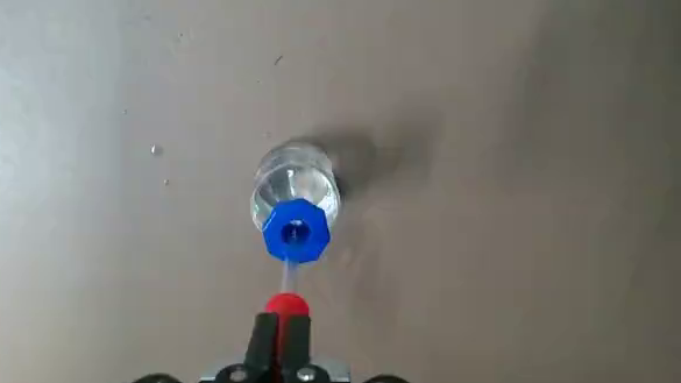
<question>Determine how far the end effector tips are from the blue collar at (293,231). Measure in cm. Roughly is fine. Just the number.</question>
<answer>10</answer>
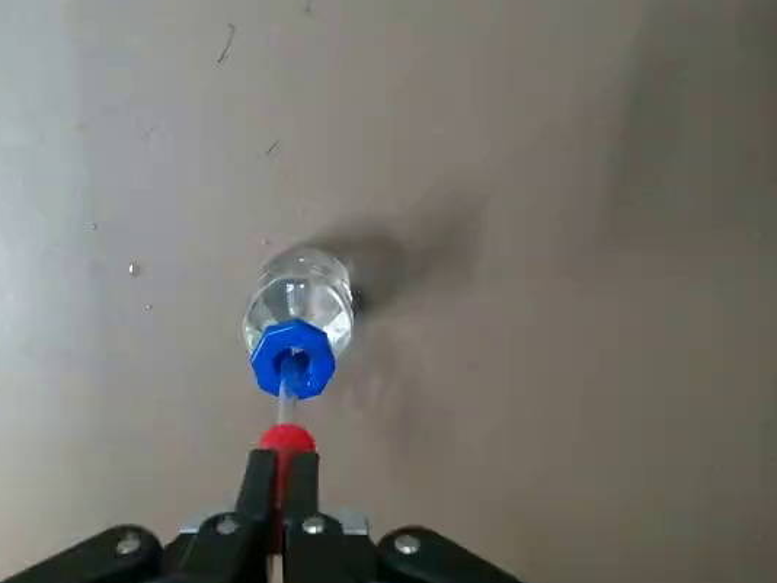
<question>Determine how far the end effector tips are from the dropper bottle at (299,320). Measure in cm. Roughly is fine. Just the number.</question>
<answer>10</answer>
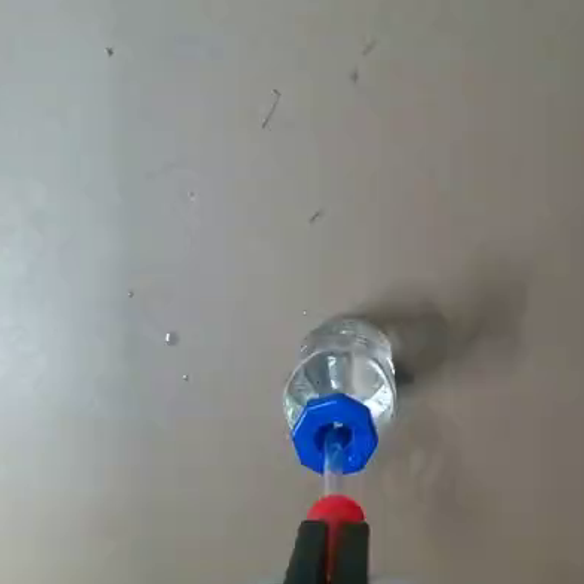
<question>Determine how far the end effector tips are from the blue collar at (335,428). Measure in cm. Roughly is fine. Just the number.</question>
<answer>9</answer>
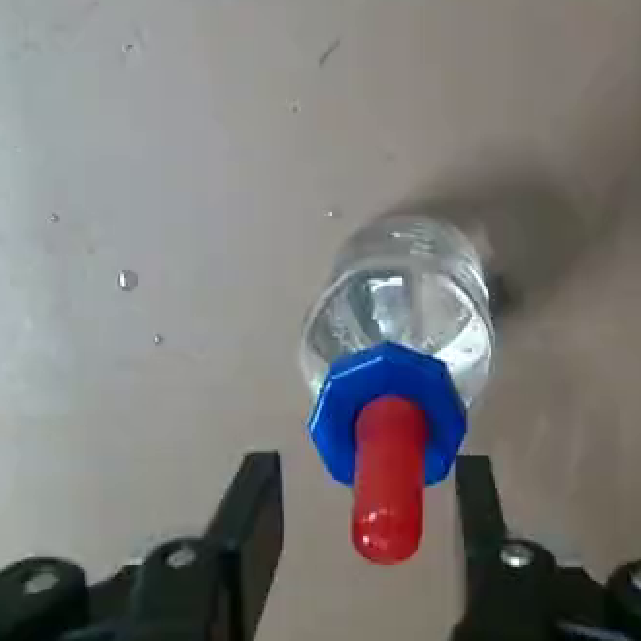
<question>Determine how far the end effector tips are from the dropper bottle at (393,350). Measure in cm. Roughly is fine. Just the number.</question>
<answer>3</answer>
